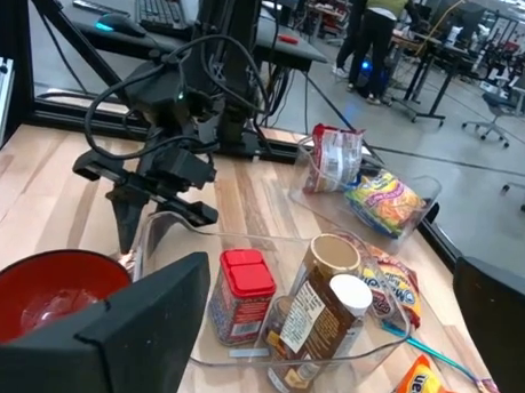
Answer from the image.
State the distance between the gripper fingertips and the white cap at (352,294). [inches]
~10.6 inches
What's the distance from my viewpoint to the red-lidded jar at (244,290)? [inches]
~14.3 inches
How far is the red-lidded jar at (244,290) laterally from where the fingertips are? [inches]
Left by 2.6 inches
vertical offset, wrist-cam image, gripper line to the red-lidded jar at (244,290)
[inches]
Down by 5.9 inches
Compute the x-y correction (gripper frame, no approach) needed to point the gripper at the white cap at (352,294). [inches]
Right by 1.6 inches and down by 6.0 inches
